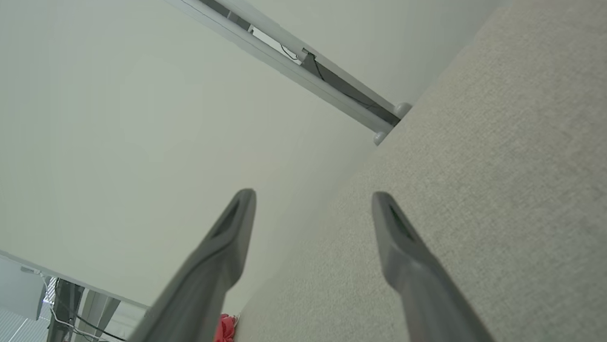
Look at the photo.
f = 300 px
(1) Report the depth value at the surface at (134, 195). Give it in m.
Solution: 0.856 m
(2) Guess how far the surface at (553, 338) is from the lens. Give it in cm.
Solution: 12.5 cm
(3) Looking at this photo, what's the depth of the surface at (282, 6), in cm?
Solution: 61.6 cm
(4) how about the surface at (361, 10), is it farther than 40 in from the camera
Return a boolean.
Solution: False
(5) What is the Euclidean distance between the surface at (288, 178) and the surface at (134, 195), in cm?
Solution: 44.5 cm
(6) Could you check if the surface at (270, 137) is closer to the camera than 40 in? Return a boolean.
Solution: True
